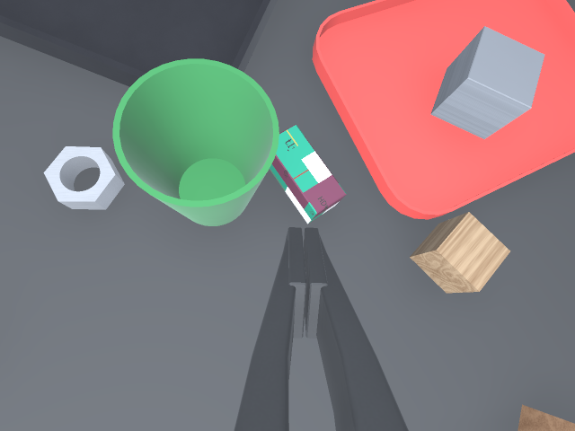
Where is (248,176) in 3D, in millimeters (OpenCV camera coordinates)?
(-28, -28, 248)

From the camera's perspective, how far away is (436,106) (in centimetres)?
29.4

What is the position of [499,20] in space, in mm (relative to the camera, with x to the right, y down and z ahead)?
(204, -188, 336)

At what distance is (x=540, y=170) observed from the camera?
30.5cm

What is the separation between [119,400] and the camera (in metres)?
0.222

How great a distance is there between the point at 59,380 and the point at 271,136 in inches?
7.95

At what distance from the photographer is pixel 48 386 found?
0.716ft

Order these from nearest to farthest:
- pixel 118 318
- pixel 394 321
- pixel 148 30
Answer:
pixel 118 318 → pixel 394 321 → pixel 148 30

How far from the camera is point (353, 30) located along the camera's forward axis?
12.23 inches

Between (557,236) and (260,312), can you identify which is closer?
(260,312)

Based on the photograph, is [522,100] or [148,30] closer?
[522,100]

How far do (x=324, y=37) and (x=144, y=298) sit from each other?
0.843 feet

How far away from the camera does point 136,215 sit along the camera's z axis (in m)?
0.250

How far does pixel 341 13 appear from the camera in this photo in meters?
0.298

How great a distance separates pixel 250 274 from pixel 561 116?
0.313 m

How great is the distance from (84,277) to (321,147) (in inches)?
7.71

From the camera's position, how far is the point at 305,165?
0.792ft
